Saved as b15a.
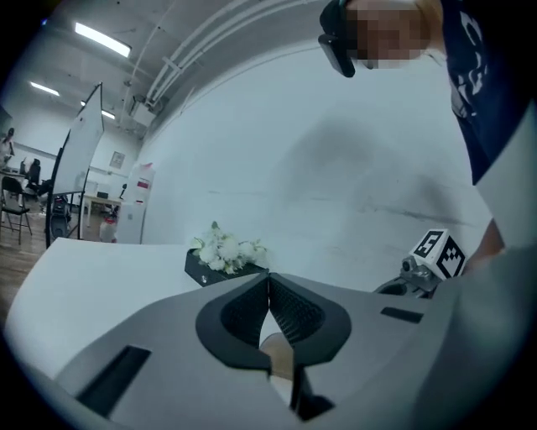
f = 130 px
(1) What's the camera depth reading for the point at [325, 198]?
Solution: About 34.1 cm.
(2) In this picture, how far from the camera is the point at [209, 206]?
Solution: About 56.3 cm.
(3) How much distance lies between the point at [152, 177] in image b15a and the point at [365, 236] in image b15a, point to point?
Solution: About 193.7 cm.
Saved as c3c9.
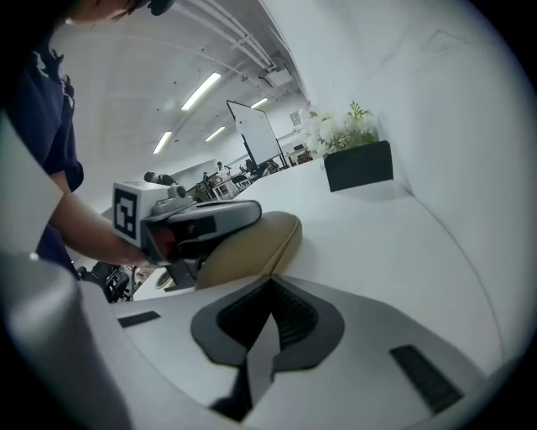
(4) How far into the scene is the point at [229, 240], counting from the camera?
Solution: About 12.8 cm.
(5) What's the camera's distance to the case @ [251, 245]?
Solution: About 12.2 cm.
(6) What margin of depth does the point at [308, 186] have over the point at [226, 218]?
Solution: About 22.9 cm.
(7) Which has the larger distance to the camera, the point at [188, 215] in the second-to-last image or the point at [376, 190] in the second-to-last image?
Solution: The point at [188, 215] in the second-to-last image.
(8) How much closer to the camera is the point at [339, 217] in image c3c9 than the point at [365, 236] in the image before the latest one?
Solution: 8.7 cm.
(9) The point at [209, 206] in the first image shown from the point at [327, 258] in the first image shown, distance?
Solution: About 52.7 cm.
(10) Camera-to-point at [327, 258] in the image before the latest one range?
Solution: About 31.4 cm.
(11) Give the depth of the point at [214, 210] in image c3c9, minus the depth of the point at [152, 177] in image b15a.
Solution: -106.2 cm.
